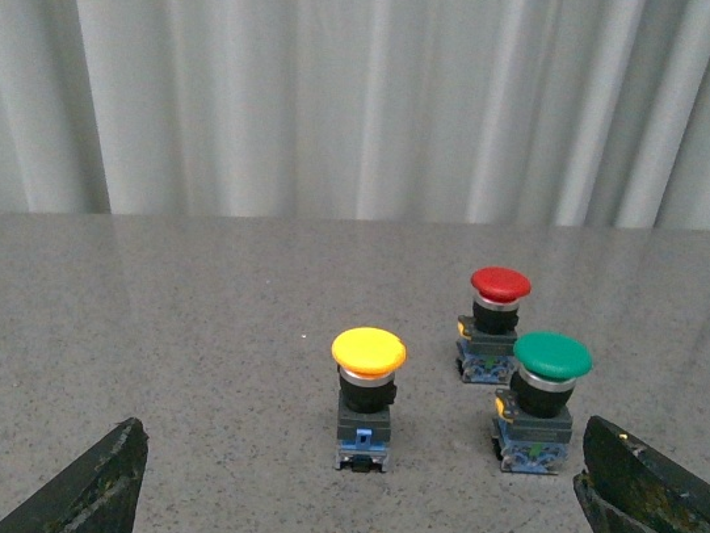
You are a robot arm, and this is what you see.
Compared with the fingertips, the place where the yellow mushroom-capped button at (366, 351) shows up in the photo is higher.
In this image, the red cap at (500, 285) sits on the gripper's right.
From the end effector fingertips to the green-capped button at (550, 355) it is 0.200 m.
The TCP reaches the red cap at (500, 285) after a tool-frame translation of 0.116 m right, 0.083 m down and 0.226 m forward.
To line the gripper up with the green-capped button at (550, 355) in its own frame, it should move 0.114 m right and 0.081 m down.
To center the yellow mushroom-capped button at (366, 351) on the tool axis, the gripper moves 0.021 m right and 0.083 m down.
